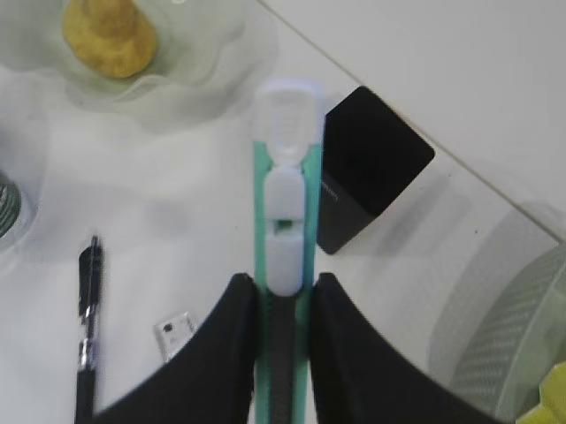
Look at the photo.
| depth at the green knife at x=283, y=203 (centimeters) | 9.8 |
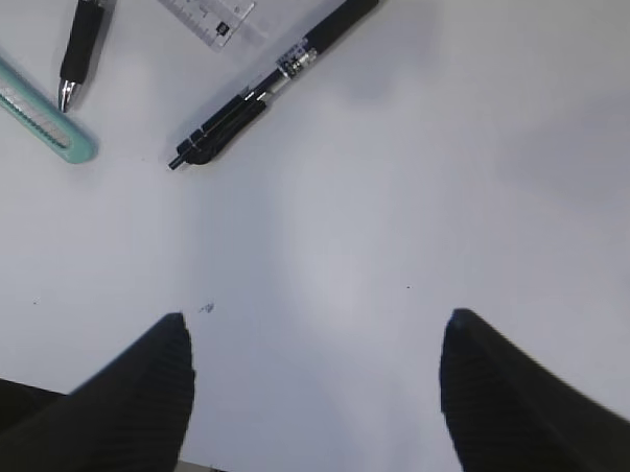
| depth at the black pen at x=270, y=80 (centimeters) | 25.1 |
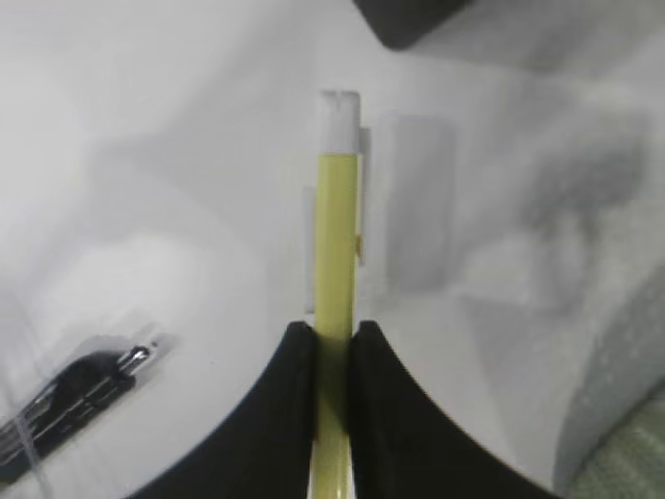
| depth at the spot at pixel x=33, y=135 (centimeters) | 13.1 |
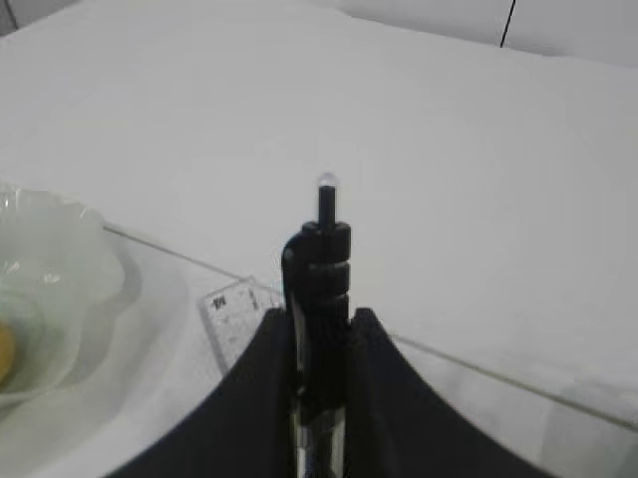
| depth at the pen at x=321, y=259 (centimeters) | 10.9 |
